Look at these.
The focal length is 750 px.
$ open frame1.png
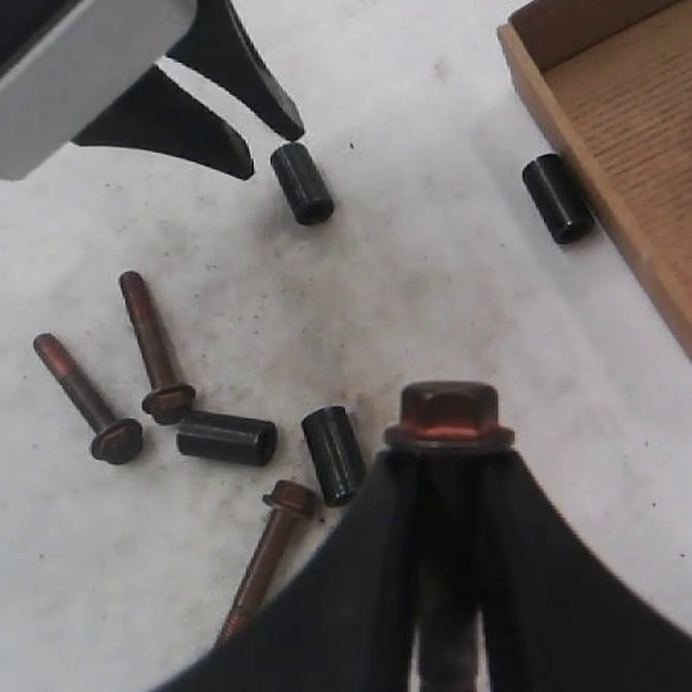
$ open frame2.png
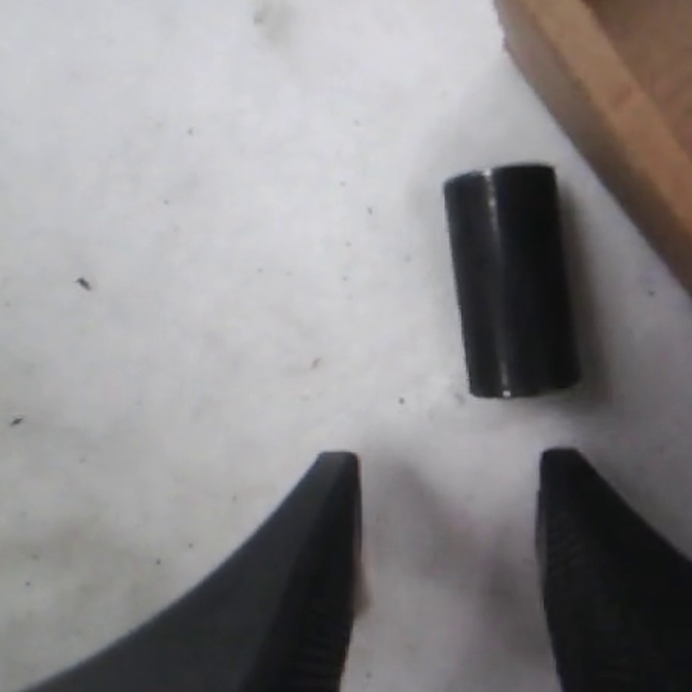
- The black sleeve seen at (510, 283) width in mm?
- 17 mm
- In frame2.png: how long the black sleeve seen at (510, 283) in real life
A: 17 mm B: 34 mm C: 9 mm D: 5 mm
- B
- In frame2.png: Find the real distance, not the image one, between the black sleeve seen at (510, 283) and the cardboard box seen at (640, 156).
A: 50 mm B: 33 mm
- B
